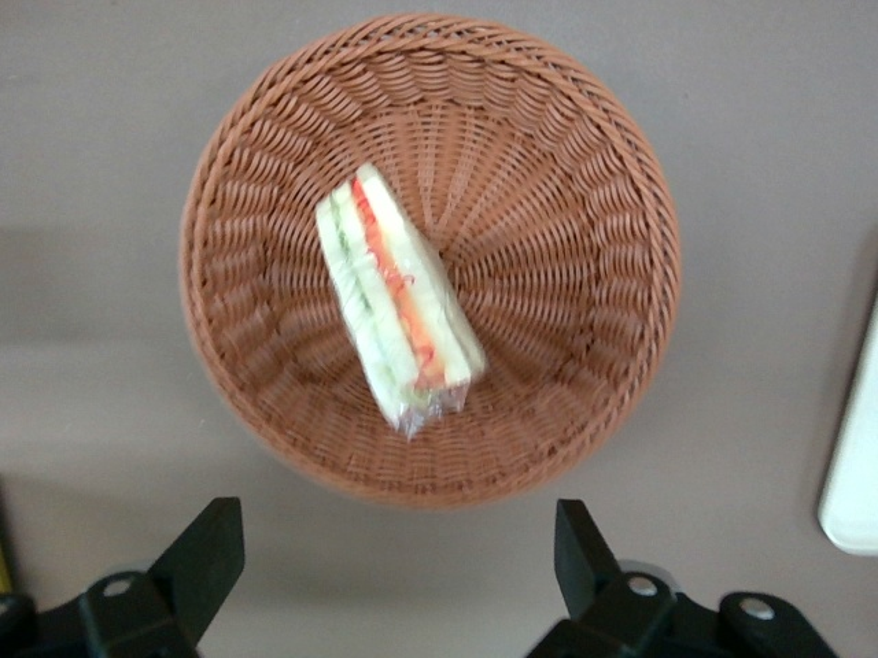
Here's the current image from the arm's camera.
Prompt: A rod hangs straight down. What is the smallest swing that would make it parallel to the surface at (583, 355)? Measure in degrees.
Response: 43

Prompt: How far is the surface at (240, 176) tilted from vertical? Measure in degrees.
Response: 27

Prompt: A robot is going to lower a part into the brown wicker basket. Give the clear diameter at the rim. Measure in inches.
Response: 10.7

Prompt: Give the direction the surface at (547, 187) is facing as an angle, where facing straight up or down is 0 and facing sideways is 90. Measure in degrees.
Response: 7

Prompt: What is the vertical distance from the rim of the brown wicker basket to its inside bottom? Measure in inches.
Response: 1.7

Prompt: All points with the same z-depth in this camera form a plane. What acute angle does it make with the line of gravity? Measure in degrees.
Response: 73

